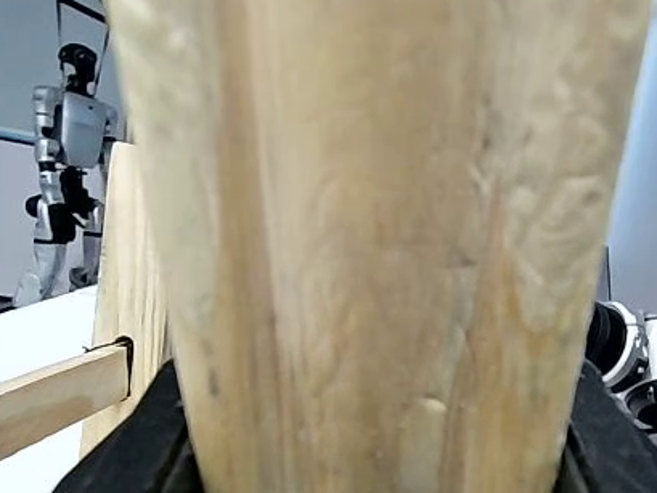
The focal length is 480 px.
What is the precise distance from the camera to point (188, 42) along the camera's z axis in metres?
0.056

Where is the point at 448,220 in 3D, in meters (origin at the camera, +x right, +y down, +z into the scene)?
(0.014, -0.003, 0.056)

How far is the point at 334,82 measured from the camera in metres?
0.054

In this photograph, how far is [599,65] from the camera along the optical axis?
5.1 centimetres

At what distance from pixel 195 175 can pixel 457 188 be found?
30 mm

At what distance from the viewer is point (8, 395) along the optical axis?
0.698ft

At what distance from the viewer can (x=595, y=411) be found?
2.44 inches

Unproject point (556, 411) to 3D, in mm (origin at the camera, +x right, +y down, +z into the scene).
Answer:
(28, 20, 55)

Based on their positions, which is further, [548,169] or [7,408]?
[7,408]

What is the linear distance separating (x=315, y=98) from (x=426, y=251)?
21 mm

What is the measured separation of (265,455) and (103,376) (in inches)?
8.40

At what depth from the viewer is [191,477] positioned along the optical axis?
0.062m

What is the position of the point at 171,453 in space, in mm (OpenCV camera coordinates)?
(-20, 26, 63)

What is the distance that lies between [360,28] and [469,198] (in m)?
0.021

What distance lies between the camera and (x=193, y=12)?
0.055m

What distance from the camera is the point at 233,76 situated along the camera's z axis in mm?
56

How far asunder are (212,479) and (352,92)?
0.050m

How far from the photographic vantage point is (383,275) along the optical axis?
0.187 ft

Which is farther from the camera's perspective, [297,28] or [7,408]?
[7,408]

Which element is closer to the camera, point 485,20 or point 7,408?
point 485,20

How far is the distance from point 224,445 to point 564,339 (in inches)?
1.72
